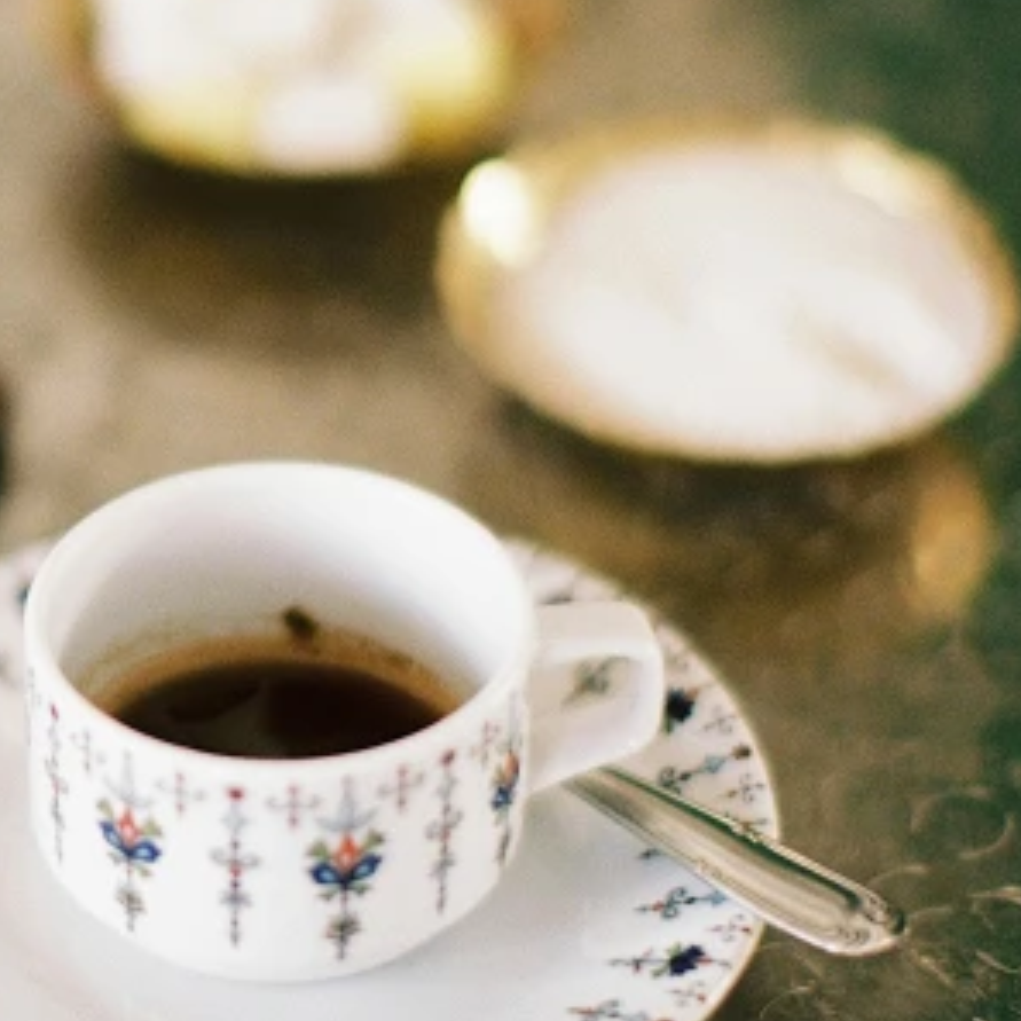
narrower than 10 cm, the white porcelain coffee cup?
Yes.
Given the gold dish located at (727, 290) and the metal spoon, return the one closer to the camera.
The metal spoon.
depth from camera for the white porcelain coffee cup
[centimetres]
54.1 cm.
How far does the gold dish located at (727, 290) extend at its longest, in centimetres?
8.8 cm.
